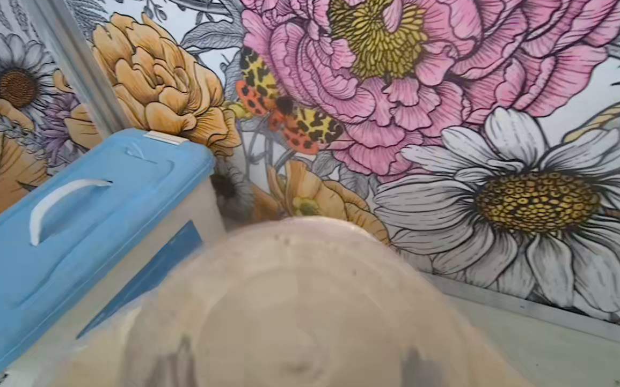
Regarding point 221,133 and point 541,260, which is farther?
point 221,133

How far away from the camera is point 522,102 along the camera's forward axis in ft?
1.079

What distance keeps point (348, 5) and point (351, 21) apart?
0.015 metres

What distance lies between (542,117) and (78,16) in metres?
0.613

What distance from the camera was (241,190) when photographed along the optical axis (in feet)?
2.003

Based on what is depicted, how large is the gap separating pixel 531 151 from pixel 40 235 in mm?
550

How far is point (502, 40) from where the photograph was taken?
302mm

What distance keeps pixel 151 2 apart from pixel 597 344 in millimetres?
626

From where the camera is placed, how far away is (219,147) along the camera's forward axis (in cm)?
56.2

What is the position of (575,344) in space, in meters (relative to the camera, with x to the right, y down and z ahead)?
(0.278, 0.147, 0.414)

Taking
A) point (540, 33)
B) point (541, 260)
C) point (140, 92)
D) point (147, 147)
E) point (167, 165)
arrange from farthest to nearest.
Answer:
point (140, 92) → point (147, 147) → point (167, 165) → point (541, 260) → point (540, 33)

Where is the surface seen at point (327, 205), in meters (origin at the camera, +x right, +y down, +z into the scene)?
(0.023, 0.014, 0.537)

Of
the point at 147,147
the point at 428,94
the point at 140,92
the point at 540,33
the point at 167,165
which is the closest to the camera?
the point at 540,33

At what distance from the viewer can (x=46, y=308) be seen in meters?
0.350

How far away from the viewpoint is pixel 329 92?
0.409 metres

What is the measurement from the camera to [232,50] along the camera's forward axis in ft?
1.402

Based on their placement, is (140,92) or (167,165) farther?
(140,92)

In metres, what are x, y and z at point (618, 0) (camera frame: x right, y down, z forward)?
(0.213, -0.127, 0.257)

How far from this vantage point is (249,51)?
1.373 feet

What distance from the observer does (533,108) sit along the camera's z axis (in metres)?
0.328

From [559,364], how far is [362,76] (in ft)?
1.128

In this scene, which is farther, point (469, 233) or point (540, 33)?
point (469, 233)

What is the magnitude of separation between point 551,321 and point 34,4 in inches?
30.77
